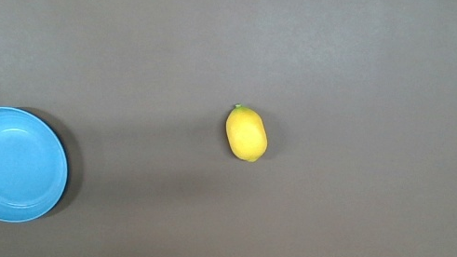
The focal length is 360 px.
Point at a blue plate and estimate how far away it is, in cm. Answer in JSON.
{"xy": [7, 163], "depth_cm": 61.7}
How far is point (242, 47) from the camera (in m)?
0.581
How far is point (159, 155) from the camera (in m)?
0.615
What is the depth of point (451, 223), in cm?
62.2
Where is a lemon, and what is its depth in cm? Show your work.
Position in the image: (247, 133)
Endpoints: (238, 104), (254, 161)
Span in pixels = sqrt((254 - 238)**2 + (161 - 104)**2) = 59 px
True span ~ 9.2 cm
Distance from the camera = focal length * true span / span in pixels = 360 * 9.2 / 59 = 56.1 cm
